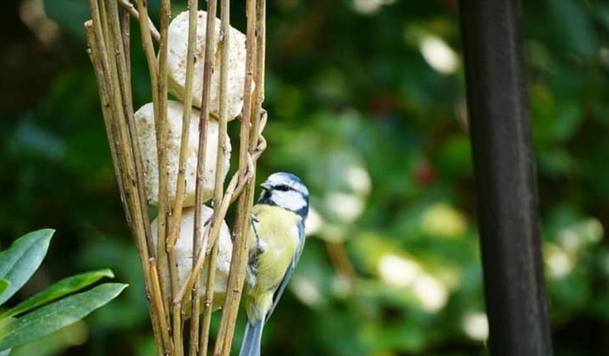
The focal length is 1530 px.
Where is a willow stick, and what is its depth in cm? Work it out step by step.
Position in the image: (106, 111)
Edge pixels: (94, 0), (133, 230)
Span in the image = √((133 − 94)² + (230 − 0)²) = 233 px
True span ≈ 12.6 cm
Depth = focal length × true span ÷ span in the image = 1530 × 12.6 ÷ 233 = 82.7 cm
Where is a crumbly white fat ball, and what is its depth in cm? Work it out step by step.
Position in the image: (199, 61)
Edge pixels: (175, 17), (240, 112)
Span in the image = √((240 − 175)² + (112 − 17)²) = 115 px
True span ≈ 6.2 cm
Depth = focal length × true span ÷ span in the image = 1530 × 6.2 ÷ 115 = 82.5 cm
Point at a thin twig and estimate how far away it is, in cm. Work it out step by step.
Position in the image: (159, 302)
Edge pixels: (151, 258), (168, 349)
Span in the image = √((168 − 151)² + (349 − 258)²) = 93 px
True span ≈ 4.9 cm
Depth = focal length × true span ÷ span in the image = 1530 × 4.9 ÷ 93 = 80.6 cm
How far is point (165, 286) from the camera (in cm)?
81.7
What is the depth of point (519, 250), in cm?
97.4
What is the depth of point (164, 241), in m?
0.813
